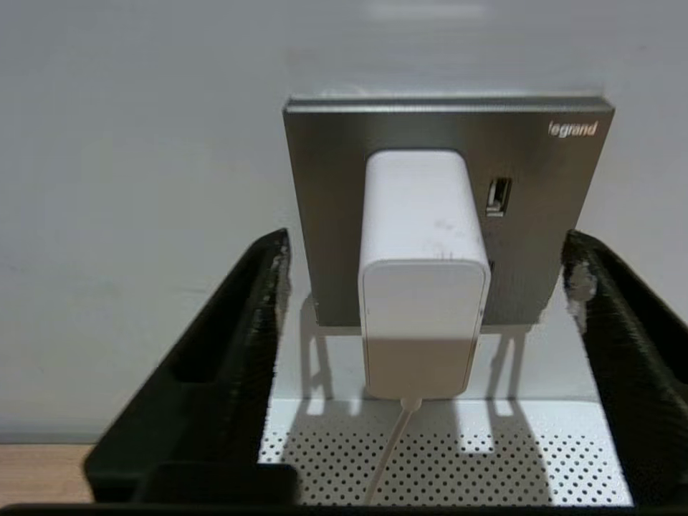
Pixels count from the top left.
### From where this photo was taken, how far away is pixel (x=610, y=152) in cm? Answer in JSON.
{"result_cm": 12.9}

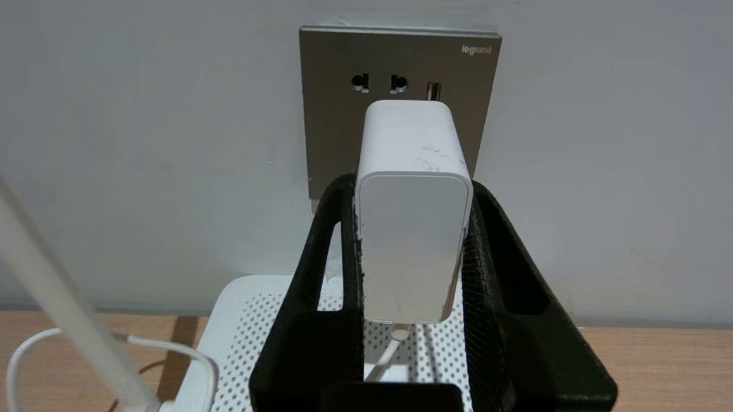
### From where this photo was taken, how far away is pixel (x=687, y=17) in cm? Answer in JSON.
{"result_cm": 17.3}

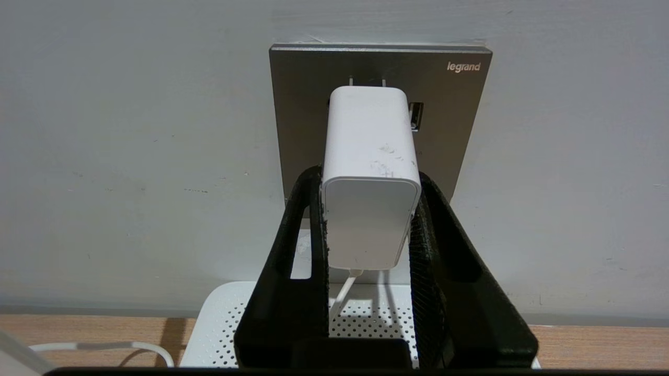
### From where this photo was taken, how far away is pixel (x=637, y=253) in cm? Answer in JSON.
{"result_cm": 20.3}

